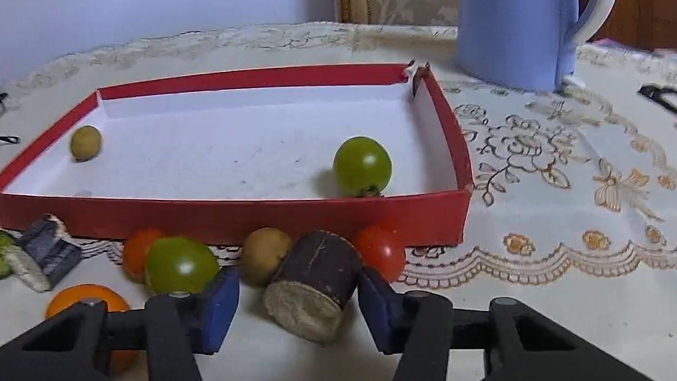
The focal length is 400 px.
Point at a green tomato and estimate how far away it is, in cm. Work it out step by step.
Pixel: (361, 164)
Edges: (333, 166), (391, 166)
Apparent size = 391 - 333 = 58 px
Actual size ≈ 3.3 cm
Depth = focal length × actual size / apparent size = 400 × 3.3 / 58 = 22.8 cm
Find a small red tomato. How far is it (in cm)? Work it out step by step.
Pixel: (378, 244)
Edges: (367, 226), (398, 278)
Apparent size = √((398 - 367)² + (278 - 226)²) = 61 px
Actual size ≈ 2.7 cm
Depth = focal length × actual size / apparent size = 400 × 2.7 / 61 = 17.7 cm
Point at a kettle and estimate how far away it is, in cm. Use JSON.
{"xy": [522, 30], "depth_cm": 33.3}
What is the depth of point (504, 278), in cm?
17.0
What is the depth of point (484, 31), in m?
0.363
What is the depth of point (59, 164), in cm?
30.0
